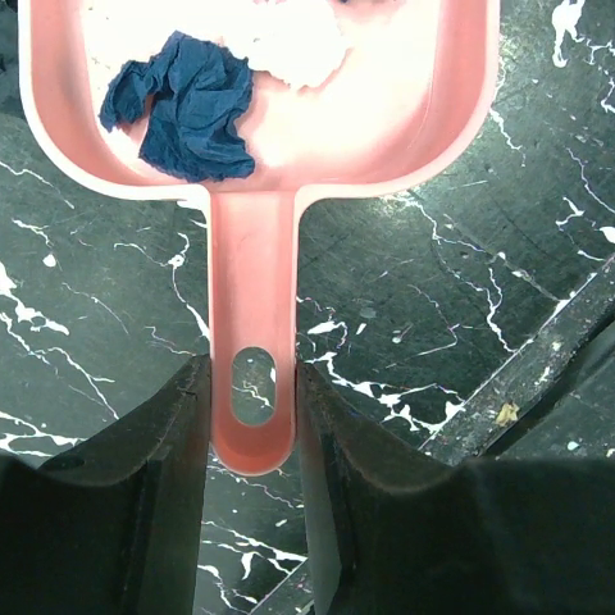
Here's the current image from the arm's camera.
Depth of the pink dustpan near (401, 109) from the viewer?
About 16.6 cm.
Which way should the end effector shift to line up with the pink dustpan near (401, 109), left or right?
Right, that's it.
